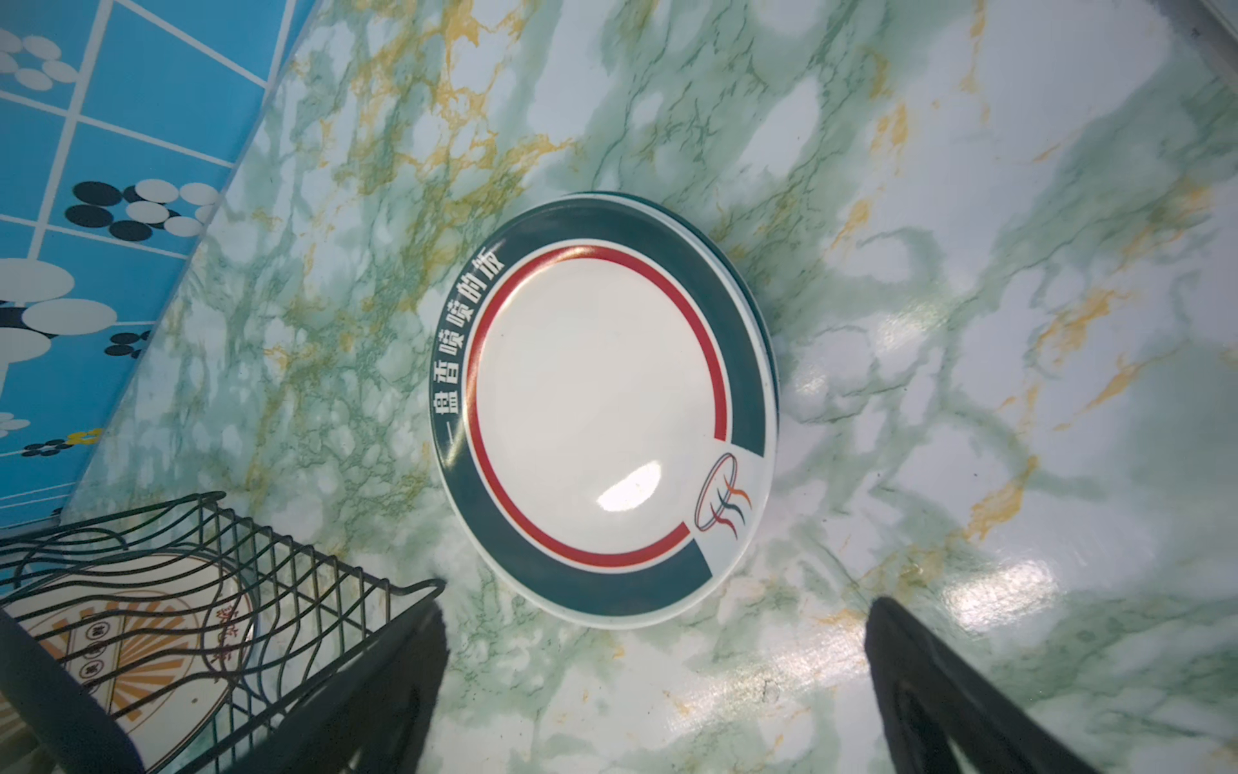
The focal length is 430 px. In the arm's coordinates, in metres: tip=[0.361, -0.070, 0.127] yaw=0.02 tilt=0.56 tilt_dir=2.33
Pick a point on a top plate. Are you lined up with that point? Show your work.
Top plate: at (603, 409)
Spot straight below the gripper: (733, 497)
Offset right in the picture ≈ -0.071 m
Offset up in the picture ≈ 0.027 m
Picture right, in the arm's axes = (cos(yaw), sin(yaw)) = (cos(0.02), sin(0.02)) = (1.000, 0.020)
Picture up, in the arm's axes = (-sin(yaw), cos(yaw)) = (-0.020, 1.000)
Move = offset right · picture right + offset up · picture up = -0.071 · (1.000, 0.020) + 0.027 · (-0.020, 1.000) = (-0.072, 0.026) m
New position = tip + move = (0.361, -0.070) + (-0.072, 0.026) = (0.289, -0.044) m
Distance to move = √((-0.072)² + 0.026²) = 0.077 m
Lined up (within 0.02 m)? 0.077 ≥ 0.02, so no
